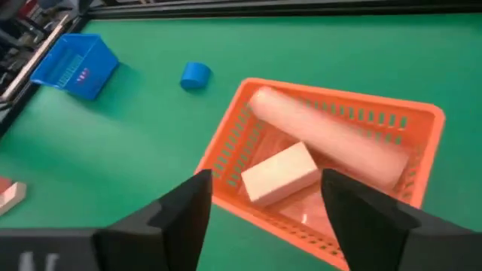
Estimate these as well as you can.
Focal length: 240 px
Along the approach direction, how far is the cream brick past the fingertips, in centimetres? -> 7.6 centimeters
does the gripper need to shift right to line up with the cream brick -> yes
my fingertips and the red tray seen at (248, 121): how far apart, in centimetres? -> 12.5 centimeters
Sighting down the gripper, is the long cream bar within 3 centimeters of that line? -> no
What's the approach-axis offset to the long cream bar from the fingertips, in centimetres? -> 8.4 centimeters
